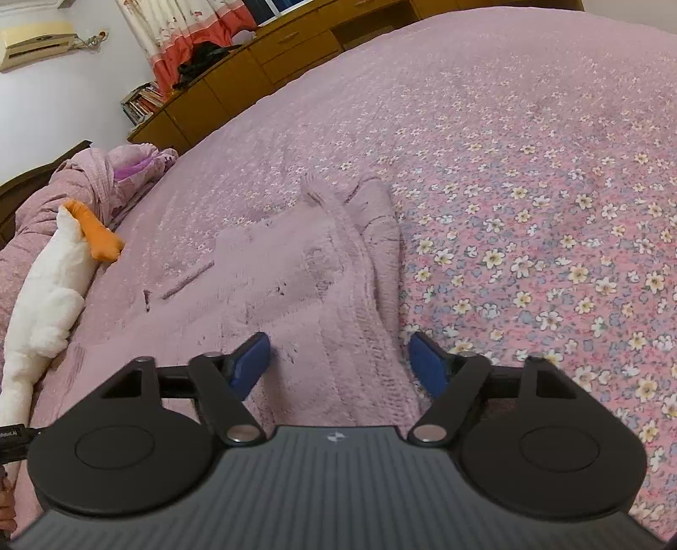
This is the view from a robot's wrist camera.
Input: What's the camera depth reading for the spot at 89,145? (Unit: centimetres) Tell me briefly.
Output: I'd estimate 153 cm.
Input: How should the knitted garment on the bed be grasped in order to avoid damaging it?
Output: It should be pinched gently by a thick fold and lifted slowly so that the knit does not snag or stretch.
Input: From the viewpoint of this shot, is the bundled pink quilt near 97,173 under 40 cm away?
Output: no
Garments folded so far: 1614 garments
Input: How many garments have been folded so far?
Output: 1614 garments
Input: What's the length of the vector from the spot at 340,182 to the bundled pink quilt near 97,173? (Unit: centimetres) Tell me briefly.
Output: About 119 cm apart.
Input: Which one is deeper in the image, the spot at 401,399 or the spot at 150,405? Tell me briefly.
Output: The spot at 401,399 is further.
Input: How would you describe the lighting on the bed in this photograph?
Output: The bed is lit softly and fairly evenly, without harsh shadows.
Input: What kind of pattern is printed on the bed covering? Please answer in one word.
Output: Floral
